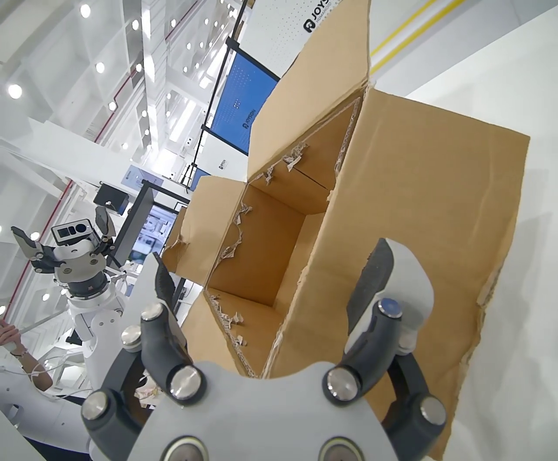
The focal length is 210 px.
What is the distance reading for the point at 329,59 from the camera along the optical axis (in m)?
0.206

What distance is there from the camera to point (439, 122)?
0.157 meters

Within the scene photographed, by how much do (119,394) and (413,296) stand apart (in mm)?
108

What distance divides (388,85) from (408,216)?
5.936ft

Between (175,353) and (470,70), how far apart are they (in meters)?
0.448

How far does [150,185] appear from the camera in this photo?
3.383 ft

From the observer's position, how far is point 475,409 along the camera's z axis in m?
0.155

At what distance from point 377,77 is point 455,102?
71.43 inches

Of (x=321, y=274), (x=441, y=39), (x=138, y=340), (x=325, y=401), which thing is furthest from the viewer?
(x=441, y=39)

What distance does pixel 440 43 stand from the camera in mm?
1121

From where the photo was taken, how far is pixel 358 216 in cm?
15.9

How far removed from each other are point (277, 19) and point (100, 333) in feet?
7.742

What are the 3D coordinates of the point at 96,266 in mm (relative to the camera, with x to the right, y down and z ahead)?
(-300, 51, 361)

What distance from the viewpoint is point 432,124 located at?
0.515 feet

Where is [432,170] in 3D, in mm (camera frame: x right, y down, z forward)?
(125, -50, 158)

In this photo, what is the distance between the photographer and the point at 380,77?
1.558 m

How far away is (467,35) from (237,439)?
1.792 meters

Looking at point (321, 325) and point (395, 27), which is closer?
point (321, 325)

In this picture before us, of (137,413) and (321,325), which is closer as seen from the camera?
(137,413)

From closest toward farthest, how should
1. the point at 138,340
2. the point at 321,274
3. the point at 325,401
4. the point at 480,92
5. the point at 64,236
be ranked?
the point at 325,401
the point at 138,340
the point at 321,274
the point at 480,92
the point at 64,236

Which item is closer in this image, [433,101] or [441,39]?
[433,101]

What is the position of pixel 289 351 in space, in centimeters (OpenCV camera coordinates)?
(1.3, 8.6, 15.9)

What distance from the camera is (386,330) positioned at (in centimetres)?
6.9
